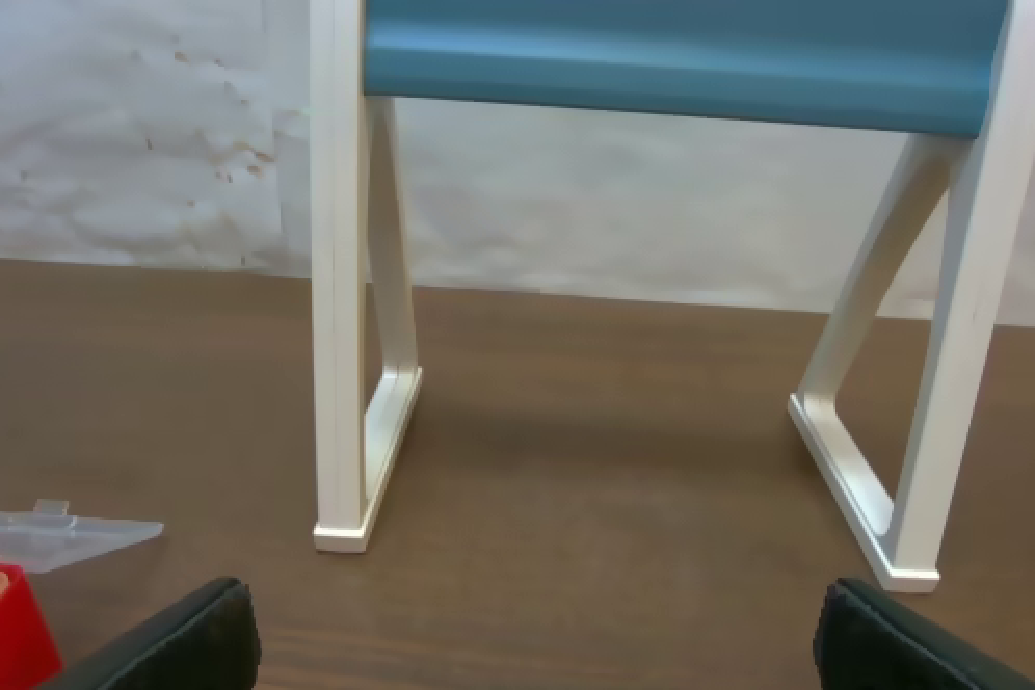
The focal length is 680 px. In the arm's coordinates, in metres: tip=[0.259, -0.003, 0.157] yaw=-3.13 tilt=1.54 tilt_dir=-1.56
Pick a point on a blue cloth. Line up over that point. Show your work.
Blue cloth: pixel (842, 63)
Where the gripper would land: below the image
Gap right in the image ≈ 0.116 m
Gap up in the image ≈ 0.239 m
Image right, in the arm's axes = (cos(yaw), sin(yaw)) = (cos(-3.13), sin(-3.13)) = (-1.000, -0.012)
Image up, in the arm's axes = (-sin(yaw), cos(yaw)) = (0.012, -1.000)
Move = gap right · image right + gap up · image up = 0.116 · (-1.000, -0.012) + 0.239 · (0.012, -1.000) = (-0.113, -0.240) m
Target = tip + move = (0.259, -0.003) + (-0.113, -0.240) = (0.146, -0.243) m
Distance to move = √((-0.113)² + (-0.240)²) = 0.265 m
Lined up before the move (within 0.02 m)? 0.265 ≥ 0.02, so no
